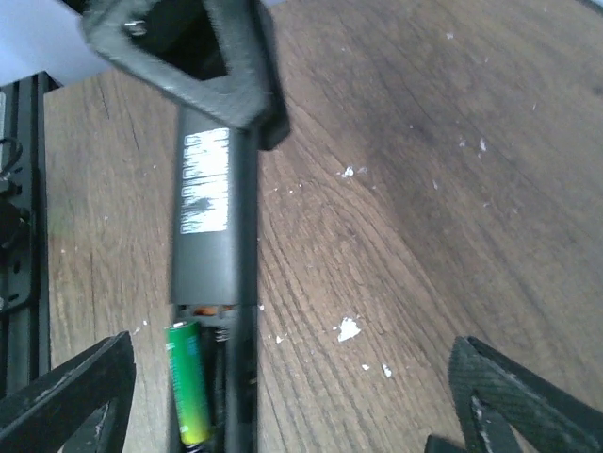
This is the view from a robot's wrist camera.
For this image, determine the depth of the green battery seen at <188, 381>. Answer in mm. 127 mm
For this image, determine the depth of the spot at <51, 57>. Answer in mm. 574 mm
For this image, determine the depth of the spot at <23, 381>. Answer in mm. 322 mm
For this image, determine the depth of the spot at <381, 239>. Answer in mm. 340 mm
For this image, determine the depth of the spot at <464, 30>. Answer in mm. 468 mm
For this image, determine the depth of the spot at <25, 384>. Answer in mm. 321 mm
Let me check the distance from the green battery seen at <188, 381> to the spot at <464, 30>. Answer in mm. 522 mm
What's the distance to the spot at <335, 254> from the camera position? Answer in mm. 340 mm
